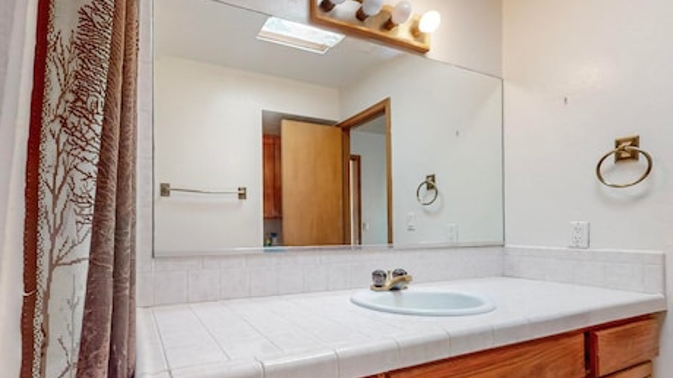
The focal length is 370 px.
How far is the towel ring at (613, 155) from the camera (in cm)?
136.2
